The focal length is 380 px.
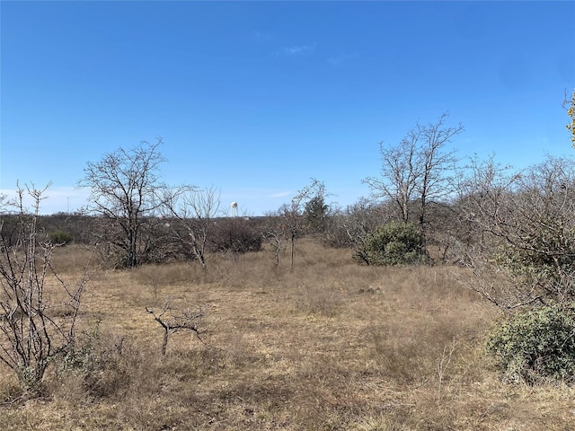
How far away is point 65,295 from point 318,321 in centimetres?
664

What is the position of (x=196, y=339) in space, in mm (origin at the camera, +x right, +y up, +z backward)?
(-1453, -1983, -6008)

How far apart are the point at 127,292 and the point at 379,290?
268 inches

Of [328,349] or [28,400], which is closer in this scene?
[28,400]

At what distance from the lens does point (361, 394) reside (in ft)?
12.9

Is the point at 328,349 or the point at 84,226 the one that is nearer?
the point at 328,349

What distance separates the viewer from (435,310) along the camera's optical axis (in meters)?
7.72

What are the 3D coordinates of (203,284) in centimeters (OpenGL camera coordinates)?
(-260, -213, -1169)

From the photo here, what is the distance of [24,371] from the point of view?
3738 millimetres

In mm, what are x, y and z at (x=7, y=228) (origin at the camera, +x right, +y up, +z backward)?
(-12861, -599, -17328)

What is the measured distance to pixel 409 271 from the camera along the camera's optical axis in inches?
481

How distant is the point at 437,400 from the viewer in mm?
3574

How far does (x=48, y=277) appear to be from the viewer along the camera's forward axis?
42.6 ft

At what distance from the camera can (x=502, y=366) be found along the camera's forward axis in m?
4.27

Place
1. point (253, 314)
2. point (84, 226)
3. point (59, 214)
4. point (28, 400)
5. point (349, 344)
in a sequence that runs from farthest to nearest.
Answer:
point (59, 214), point (84, 226), point (253, 314), point (349, 344), point (28, 400)

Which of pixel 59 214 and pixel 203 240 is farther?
pixel 59 214

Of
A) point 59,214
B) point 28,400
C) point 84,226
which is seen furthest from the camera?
point 59,214

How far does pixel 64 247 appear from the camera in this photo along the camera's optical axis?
21688mm

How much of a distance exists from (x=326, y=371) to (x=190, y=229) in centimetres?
1121

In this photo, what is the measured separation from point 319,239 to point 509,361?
19.7 m

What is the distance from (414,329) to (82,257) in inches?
602

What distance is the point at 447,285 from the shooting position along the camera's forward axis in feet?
31.7

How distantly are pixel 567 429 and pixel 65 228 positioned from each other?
94.9 ft
